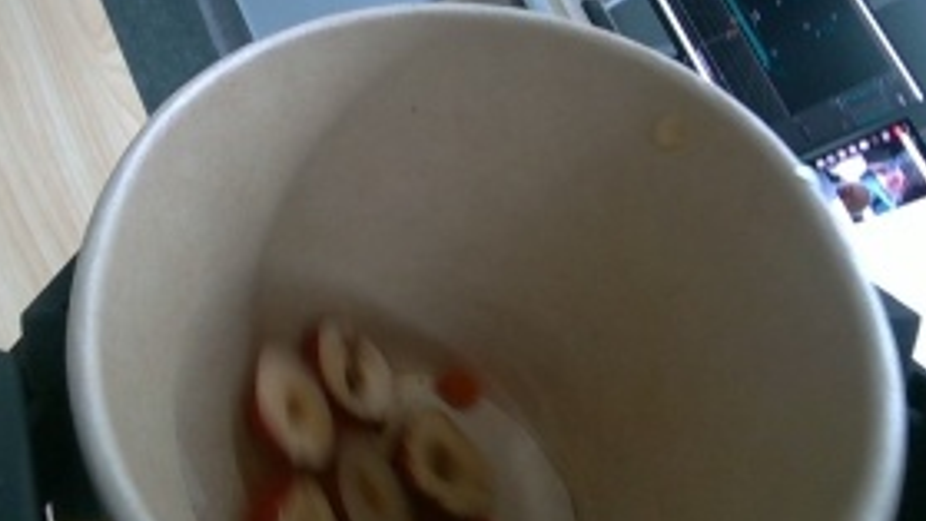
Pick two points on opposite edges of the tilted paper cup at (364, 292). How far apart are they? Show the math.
Real size ≈ 7.5 cm
Edge pixels: (74, 292), (871, 292)
Size in the image = 871 - 74 = 797 px
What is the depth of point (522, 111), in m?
0.097
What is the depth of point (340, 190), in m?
0.105
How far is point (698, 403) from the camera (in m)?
0.087
